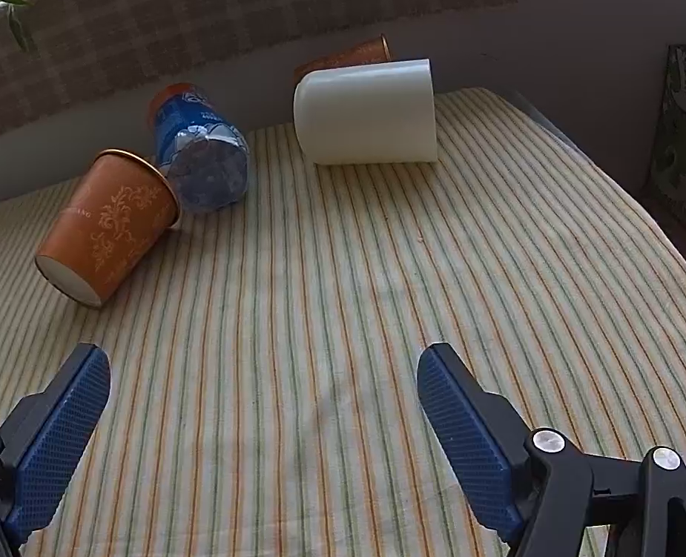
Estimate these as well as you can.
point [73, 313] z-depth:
254 mm
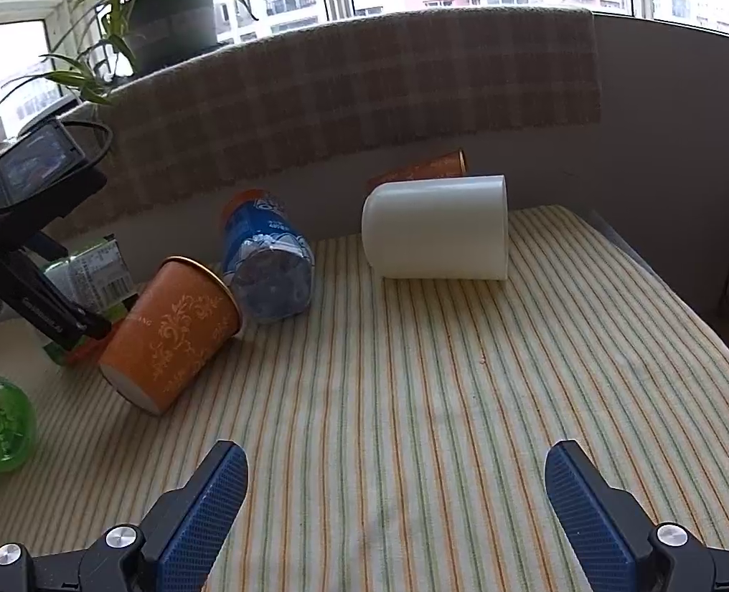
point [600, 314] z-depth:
255 mm
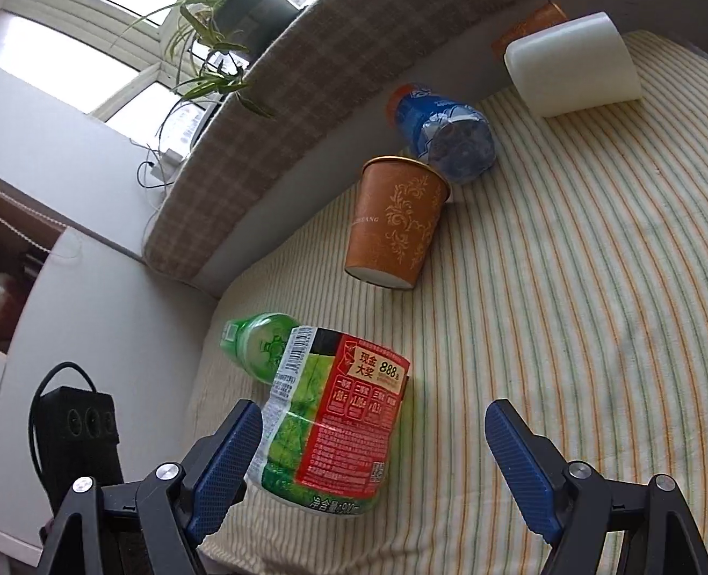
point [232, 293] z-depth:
564 mm
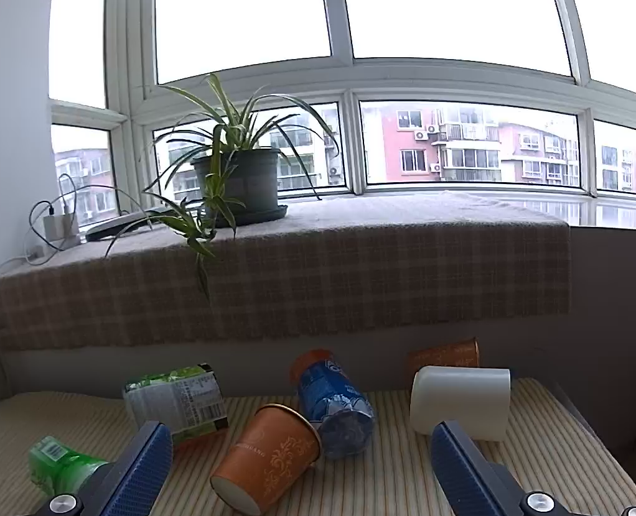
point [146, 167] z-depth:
1161 mm
